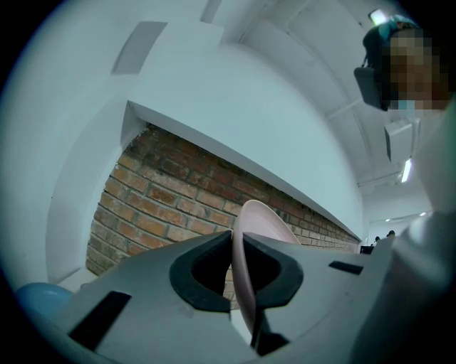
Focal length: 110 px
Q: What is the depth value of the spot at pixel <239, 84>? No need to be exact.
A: Its depth is about 16 inches.
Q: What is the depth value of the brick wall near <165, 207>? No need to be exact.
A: Its depth is about 14 inches.
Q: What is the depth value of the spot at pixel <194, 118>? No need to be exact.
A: Its depth is about 12 inches.
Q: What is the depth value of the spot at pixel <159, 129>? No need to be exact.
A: Its depth is about 16 inches.
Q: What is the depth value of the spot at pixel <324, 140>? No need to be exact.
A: Its depth is about 29 inches.
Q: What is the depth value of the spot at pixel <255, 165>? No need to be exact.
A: Its depth is about 16 inches.
